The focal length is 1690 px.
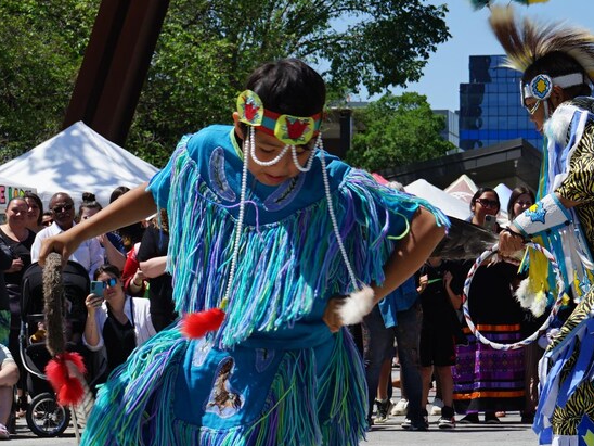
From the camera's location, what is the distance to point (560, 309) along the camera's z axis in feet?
25.3

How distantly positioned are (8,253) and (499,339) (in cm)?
430

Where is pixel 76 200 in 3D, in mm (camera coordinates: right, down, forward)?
(-2554, -264, 19496)

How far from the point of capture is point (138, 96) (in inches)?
957

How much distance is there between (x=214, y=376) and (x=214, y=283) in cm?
28

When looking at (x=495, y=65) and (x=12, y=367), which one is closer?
(x=495, y=65)

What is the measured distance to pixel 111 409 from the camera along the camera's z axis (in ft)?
15.9

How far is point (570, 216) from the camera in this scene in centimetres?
703

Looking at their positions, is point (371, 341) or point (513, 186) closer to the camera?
point (371, 341)

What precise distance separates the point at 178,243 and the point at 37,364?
26.6 ft

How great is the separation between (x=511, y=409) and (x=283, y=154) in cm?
1078

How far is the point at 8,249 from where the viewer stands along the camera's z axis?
47.1 ft

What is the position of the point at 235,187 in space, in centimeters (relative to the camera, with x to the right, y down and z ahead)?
(-18, -11, 501)

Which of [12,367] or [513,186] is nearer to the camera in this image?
[12,367]

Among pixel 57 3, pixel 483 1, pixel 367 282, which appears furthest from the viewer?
pixel 57 3

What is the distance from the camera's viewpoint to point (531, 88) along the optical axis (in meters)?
7.45

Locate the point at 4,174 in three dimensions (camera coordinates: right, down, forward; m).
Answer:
(-3.46, -0.58, 19.89)

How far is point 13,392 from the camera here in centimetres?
1346

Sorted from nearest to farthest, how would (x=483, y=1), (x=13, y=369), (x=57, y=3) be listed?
(x=483, y=1)
(x=13, y=369)
(x=57, y=3)

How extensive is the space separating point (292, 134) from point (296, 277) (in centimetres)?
41

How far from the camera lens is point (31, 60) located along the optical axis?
36266 millimetres

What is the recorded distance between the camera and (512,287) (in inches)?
570

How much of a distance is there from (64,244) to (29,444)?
7.70 m
